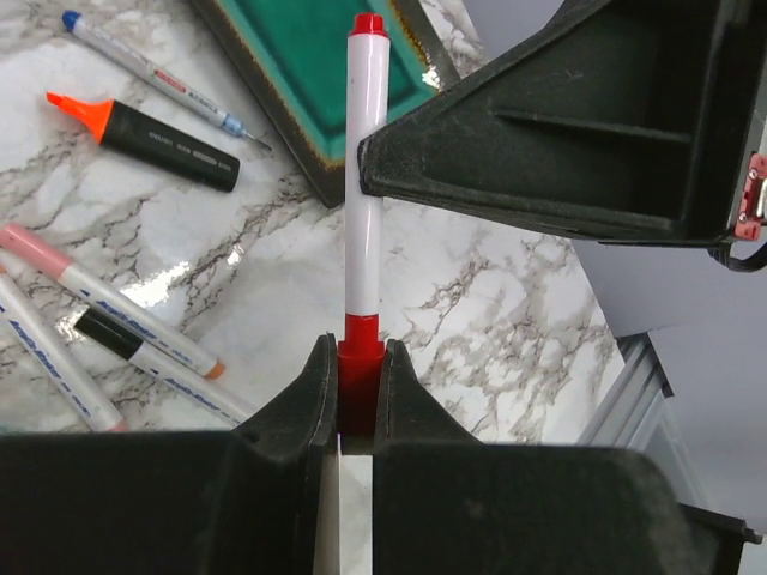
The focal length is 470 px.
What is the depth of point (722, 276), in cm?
50.3
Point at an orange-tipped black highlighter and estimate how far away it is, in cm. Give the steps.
Position in the image: (118, 126)
Edge pixels: (134, 156), (149, 117)
Size in the image = sqrt((149 - 134)^2 + (156 - 117)^2) = 42 px
Actual size ≈ 2.4 cm
Distance = focal length * actual size / size in the image = 470 * 2.4 / 42 = 26.9 cm
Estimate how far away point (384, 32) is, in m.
0.106
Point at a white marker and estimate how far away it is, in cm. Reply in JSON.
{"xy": [19, 314], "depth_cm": 21.0}
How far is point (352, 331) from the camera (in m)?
0.119
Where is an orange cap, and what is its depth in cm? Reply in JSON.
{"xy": [94, 114], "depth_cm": 24.2}
